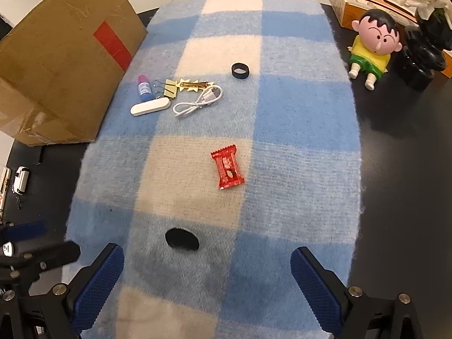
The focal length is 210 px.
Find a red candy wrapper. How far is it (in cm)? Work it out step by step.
Position in the image: (224, 157)
Endpoints: (222, 148), (232, 186)
Size in pixels = sqrt((232 - 222)^2 + (186 - 148)^2) = 39 px
True size: about 4.4 cm
Depth = focal length * true size / size in pixels = 210 * 4.4 / 39 = 23.7 cm
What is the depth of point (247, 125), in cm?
23.8
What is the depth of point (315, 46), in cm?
23.8
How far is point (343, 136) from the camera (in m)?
0.20
